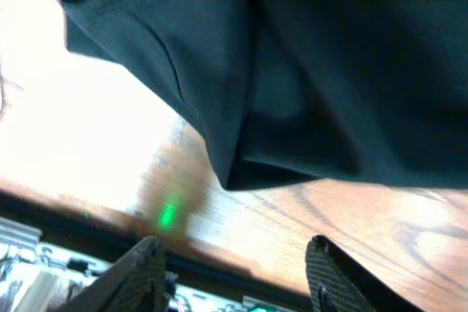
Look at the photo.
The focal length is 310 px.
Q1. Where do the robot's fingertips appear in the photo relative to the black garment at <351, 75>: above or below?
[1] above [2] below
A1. [2]

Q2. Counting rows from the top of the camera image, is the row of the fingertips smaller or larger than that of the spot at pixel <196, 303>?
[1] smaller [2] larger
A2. [1]

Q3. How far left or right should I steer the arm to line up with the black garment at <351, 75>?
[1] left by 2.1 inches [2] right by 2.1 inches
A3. [2]

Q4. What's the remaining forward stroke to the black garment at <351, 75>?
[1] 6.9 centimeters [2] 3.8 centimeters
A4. [1]

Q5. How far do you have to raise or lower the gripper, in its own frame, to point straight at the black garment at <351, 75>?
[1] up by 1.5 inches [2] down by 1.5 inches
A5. [1]

